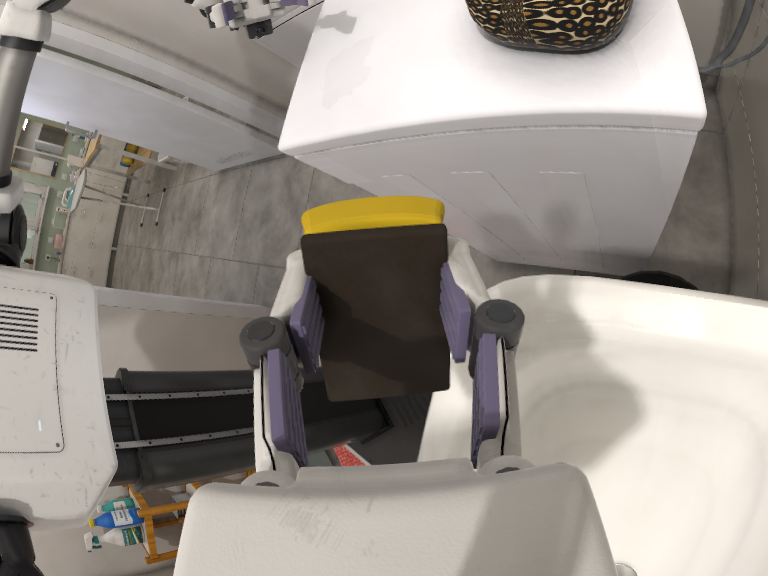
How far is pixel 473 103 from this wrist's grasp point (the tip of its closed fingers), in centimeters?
21.9

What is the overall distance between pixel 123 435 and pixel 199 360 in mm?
1050

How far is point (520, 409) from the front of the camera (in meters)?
0.290

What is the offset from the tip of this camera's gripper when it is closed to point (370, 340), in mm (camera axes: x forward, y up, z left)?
(10, -21, 4)

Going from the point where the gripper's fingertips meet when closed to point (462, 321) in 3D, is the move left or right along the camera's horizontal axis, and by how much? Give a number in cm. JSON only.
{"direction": "right", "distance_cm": 2.5}

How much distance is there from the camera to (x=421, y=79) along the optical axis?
0.306 meters

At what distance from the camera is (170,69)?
1.104 m

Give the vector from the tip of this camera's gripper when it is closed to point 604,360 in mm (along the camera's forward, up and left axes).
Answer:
(101, -55, -168)

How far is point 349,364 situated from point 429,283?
0.172ft

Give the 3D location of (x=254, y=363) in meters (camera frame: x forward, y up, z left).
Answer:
(0.100, -0.022, 0.038)

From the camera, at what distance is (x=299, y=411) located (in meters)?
0.102

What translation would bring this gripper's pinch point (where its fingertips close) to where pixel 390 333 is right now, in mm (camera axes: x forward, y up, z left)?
(8, -18, -4)

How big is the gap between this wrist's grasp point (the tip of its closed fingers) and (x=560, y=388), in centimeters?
23.1

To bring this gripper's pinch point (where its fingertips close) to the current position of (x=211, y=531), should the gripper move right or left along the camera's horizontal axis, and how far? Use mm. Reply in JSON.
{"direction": "left", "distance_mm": 26}

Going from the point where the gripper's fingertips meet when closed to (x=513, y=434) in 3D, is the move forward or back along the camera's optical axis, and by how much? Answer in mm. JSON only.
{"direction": "back", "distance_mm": 59}

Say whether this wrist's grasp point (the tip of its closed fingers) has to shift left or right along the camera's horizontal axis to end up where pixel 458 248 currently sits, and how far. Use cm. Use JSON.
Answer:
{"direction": "right", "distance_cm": 2.9}

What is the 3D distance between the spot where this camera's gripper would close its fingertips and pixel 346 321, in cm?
1.8

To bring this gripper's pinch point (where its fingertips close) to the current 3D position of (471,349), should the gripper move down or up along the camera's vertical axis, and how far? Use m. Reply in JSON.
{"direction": "down", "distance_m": 0.019}

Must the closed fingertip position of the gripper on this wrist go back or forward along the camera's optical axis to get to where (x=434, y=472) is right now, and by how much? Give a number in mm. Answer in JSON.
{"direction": "back", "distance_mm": 79}

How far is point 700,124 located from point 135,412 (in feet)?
2.610
